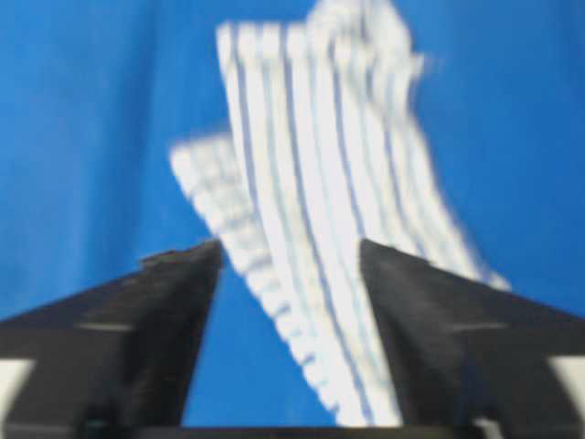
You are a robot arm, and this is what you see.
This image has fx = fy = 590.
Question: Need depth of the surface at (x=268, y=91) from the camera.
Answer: 35.9 centimeters

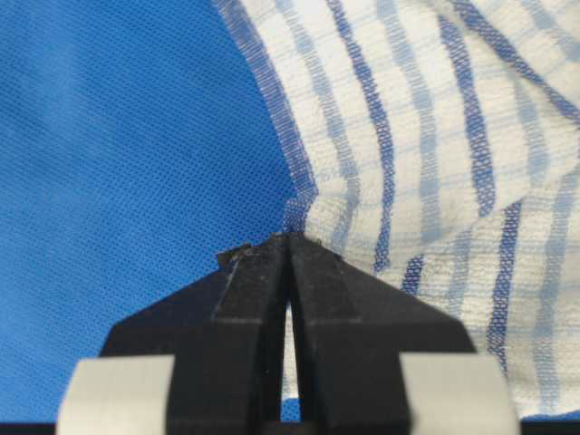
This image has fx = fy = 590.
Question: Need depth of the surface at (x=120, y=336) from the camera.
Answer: 8.3 centimeters

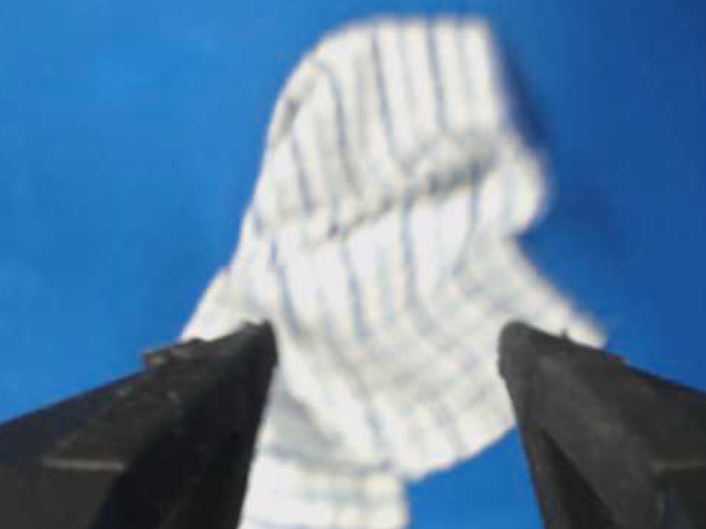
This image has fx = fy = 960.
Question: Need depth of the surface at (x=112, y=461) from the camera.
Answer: 9.0 centimeters

